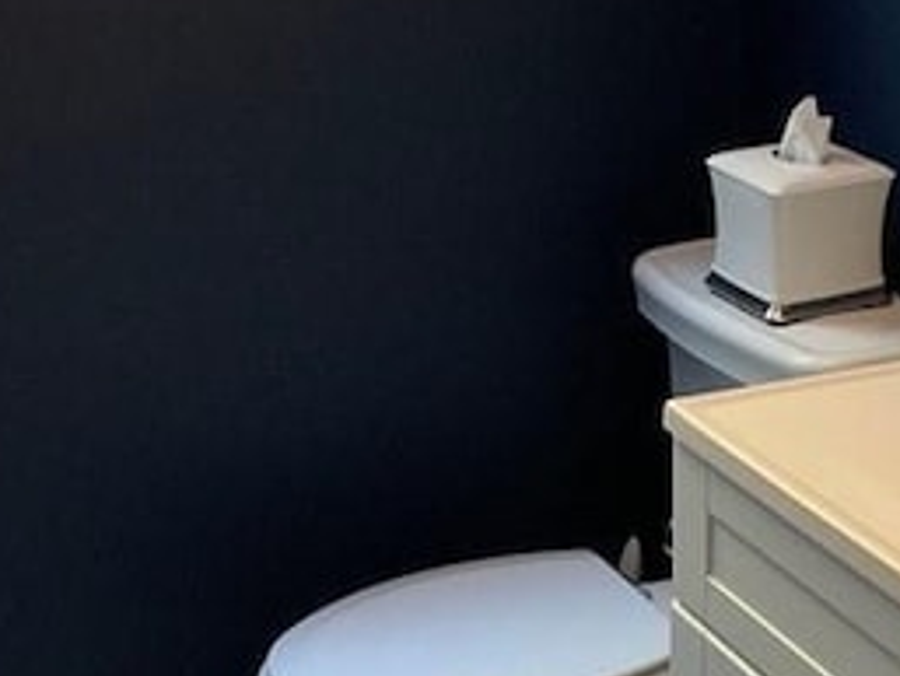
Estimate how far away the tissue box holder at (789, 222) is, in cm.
235.9
